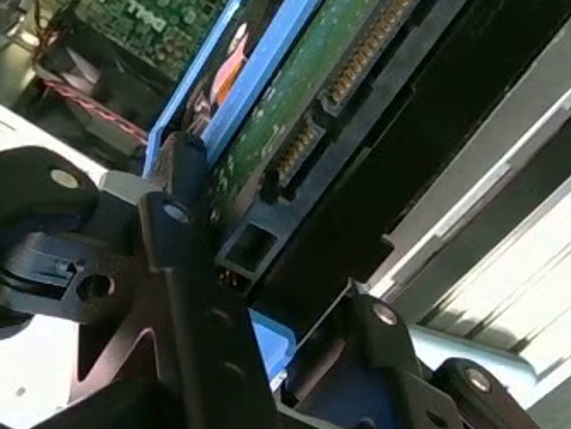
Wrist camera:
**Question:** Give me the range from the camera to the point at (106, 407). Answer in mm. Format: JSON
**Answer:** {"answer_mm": 77}

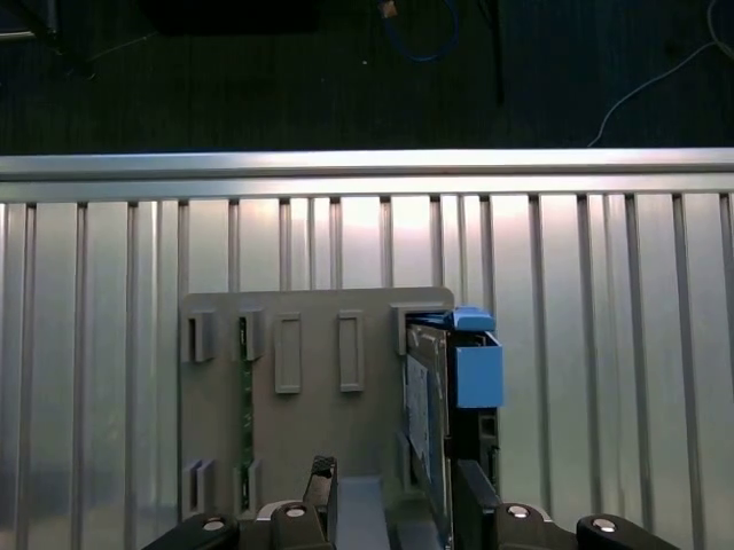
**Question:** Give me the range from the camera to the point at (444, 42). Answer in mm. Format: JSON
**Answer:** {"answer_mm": 1220}

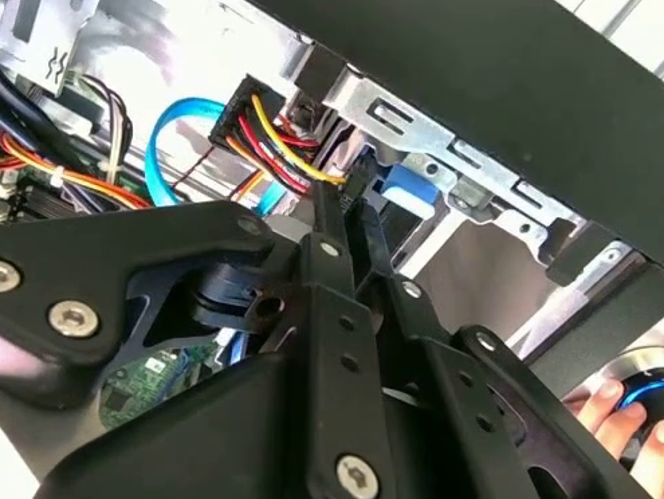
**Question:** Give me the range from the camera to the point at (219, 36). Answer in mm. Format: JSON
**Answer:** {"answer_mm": 130}

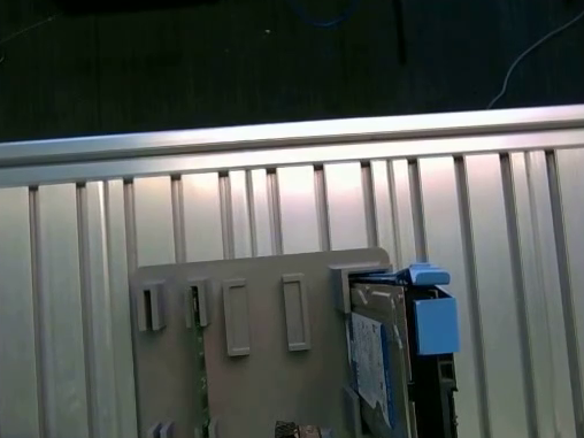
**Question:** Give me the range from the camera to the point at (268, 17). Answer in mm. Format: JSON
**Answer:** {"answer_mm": 1293}

